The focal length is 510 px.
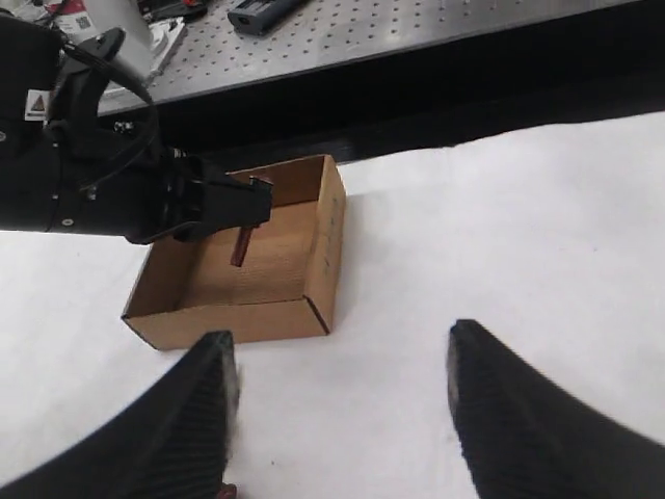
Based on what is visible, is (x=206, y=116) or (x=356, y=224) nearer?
(x=356, y=224)

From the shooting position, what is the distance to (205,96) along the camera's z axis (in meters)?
0.554

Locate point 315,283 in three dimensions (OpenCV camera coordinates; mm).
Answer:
(-15, 37, 356)

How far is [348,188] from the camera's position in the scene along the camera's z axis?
48.0 cm

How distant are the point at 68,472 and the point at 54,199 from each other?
242 millimetres

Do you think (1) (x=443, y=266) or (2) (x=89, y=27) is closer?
(1) (x=443, y=266)

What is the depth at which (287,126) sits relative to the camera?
1.860 feet

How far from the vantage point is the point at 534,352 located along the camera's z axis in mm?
318

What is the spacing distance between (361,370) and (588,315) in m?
0.149

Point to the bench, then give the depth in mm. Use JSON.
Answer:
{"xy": [520, 208], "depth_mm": 399}

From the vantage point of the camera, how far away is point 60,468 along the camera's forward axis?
0.064 metres

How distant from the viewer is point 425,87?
0.511 metres

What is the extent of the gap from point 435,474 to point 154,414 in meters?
0.252

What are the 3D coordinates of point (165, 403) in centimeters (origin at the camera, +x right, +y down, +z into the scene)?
(-2.6, 2.7, 8.0)

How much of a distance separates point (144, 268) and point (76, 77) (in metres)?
0.176

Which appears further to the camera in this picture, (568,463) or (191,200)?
(191,200)

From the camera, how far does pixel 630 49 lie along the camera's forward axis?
0.463m

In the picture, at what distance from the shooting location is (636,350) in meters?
0.299
